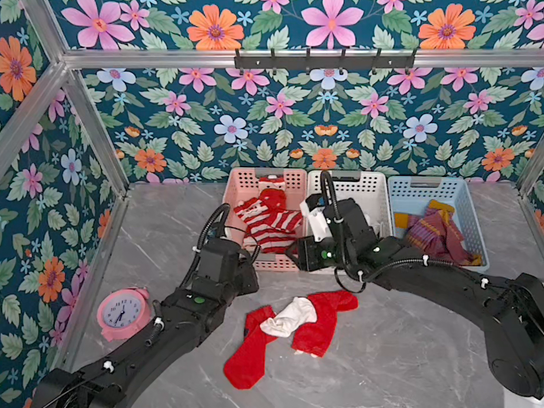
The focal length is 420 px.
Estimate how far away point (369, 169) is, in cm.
121.8
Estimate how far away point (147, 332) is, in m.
0.554
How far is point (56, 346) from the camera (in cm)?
95.9
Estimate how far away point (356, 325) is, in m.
0.953
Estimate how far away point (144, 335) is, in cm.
54.5
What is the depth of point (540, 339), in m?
0.528
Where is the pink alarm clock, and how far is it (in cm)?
(119, 310), 94.3 cm
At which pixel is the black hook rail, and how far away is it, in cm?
(407, 63), 93.7 cm
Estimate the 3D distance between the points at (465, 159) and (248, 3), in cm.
72.1
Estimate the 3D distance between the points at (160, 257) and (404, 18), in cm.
79.9
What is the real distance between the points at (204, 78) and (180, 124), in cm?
15.3
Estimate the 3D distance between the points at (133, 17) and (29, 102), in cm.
27.5
